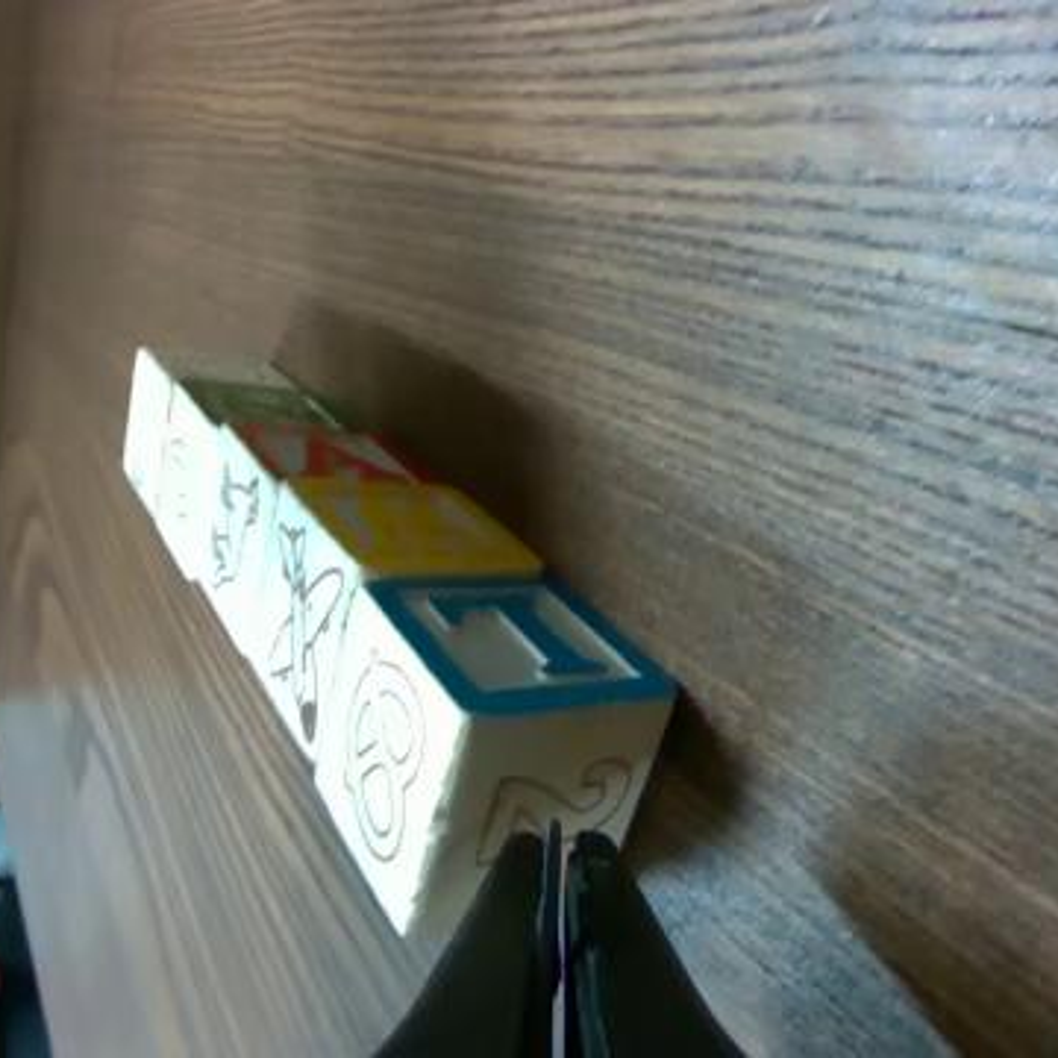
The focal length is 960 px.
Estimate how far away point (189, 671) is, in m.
0.27
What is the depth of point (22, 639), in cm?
51.4
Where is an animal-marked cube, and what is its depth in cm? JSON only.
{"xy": [501, 703], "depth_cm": 9.9}
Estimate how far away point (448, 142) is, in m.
0.16
